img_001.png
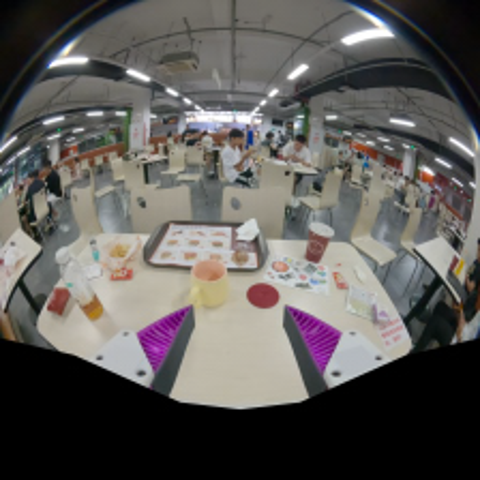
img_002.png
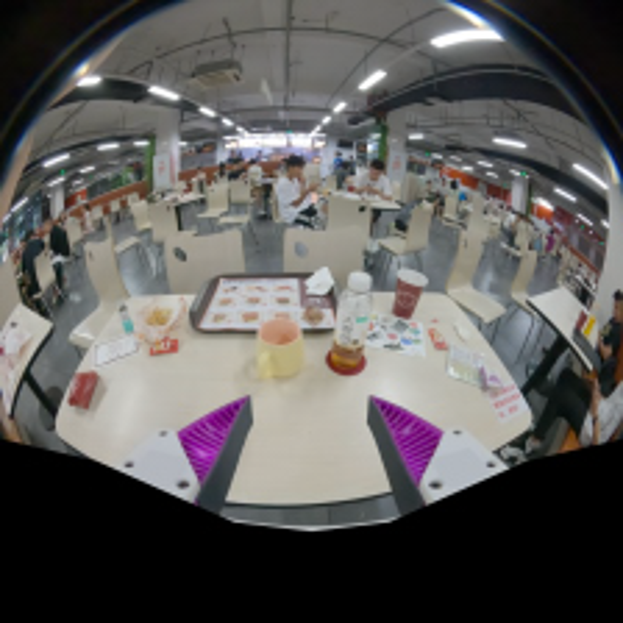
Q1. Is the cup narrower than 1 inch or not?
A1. no

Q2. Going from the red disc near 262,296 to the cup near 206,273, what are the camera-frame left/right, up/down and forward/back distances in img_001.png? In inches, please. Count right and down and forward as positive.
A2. -5.9, -2.7, -0.5

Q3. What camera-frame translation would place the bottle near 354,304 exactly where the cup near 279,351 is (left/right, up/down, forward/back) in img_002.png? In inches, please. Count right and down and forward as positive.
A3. -5.3, +3.4, +0.9

